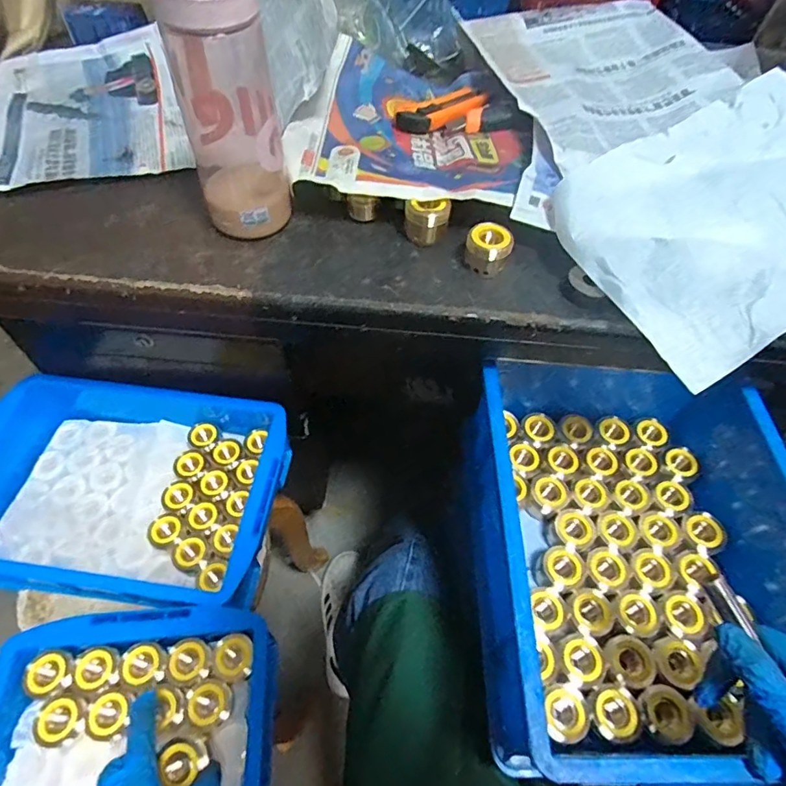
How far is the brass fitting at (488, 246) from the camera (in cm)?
43.5
